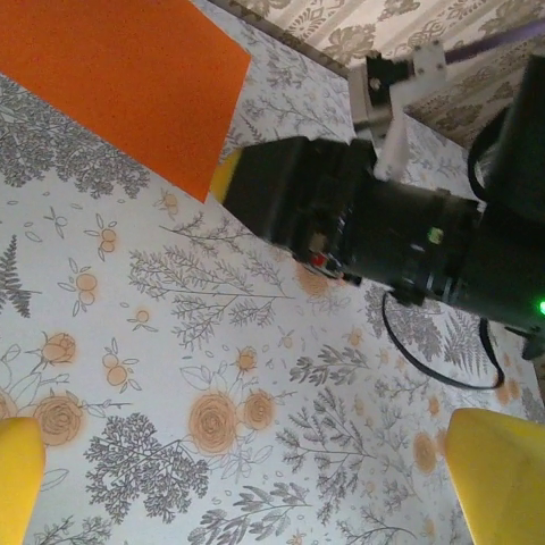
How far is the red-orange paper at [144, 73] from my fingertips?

around 33.6 centimeters

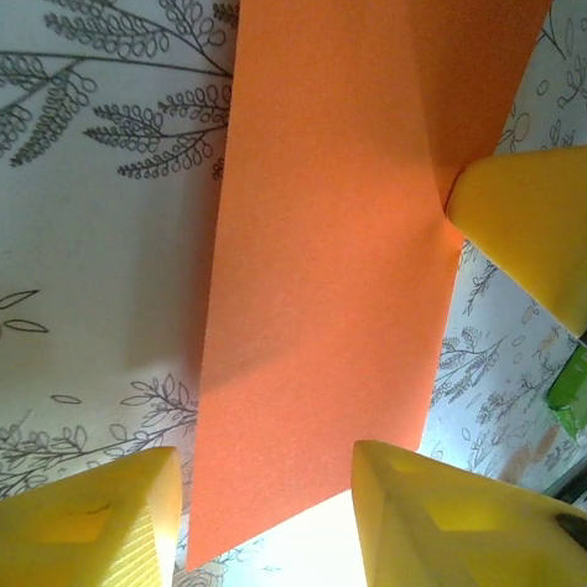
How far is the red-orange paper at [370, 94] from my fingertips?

around 8.0 centimeters

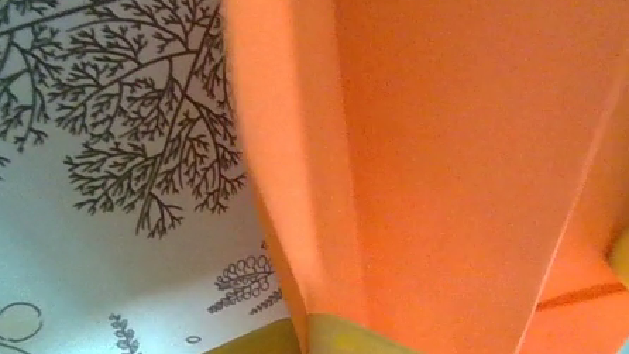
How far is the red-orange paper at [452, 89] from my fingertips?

around 6.8 centimeters

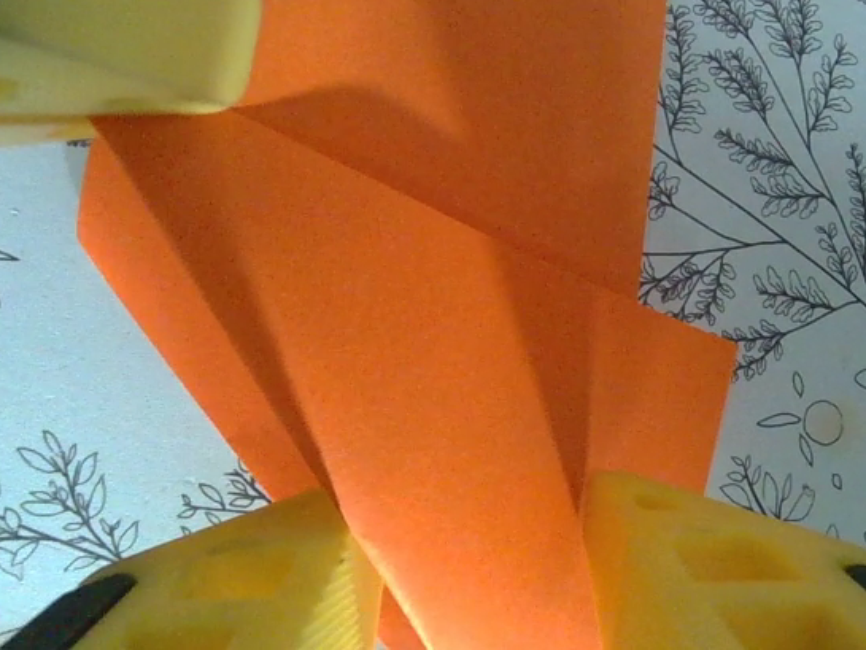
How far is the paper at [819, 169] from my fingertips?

around 9.6 centimeters

